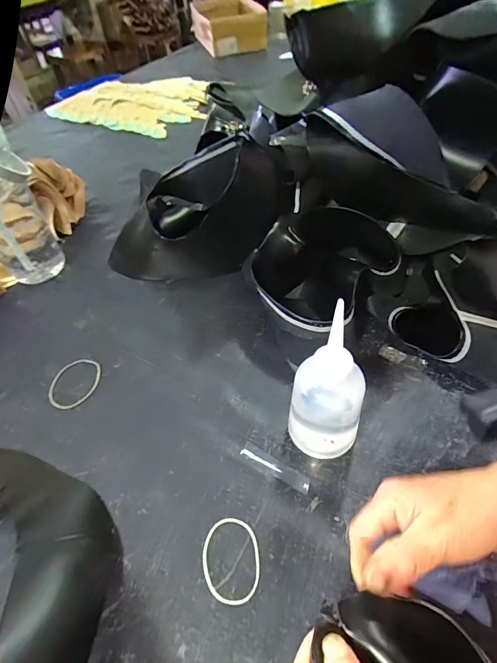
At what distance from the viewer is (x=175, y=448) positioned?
365 millimetres

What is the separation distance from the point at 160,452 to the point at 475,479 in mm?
265

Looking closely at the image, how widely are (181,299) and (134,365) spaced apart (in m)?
0.11

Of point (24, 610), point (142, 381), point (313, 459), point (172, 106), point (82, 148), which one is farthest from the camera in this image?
point (172, 106)

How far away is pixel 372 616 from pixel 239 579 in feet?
0.36

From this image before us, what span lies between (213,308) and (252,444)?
187 mm

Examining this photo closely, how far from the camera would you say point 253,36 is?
0.94 metres

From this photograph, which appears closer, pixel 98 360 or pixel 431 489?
pixel 431 489

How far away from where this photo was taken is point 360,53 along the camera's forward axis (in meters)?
0.39

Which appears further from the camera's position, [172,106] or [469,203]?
[172,106]

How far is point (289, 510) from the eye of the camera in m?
0.32

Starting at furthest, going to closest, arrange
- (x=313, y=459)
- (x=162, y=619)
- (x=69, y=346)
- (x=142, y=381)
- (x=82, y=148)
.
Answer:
(x=82, y=148) > (x=69, y=346) > (x=142, y=381) > (x=313, y=459) > (x=162, y=619)

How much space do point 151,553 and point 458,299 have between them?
1.299 feet

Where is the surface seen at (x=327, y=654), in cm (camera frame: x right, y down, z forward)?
(4.5, 18.4, 21.1)

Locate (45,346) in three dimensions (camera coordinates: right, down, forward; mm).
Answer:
(-249, 19, 457)

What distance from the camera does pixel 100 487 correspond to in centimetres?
34.6

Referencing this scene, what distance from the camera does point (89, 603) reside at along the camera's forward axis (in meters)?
0.27

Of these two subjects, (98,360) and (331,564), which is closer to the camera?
(331,564)

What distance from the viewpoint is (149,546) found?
1.020 feet

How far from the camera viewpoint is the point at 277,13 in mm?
984

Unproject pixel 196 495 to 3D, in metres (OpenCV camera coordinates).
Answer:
(-0.048, 0.149, 0.337)

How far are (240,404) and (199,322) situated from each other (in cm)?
12.5

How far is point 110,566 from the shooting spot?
0.30m
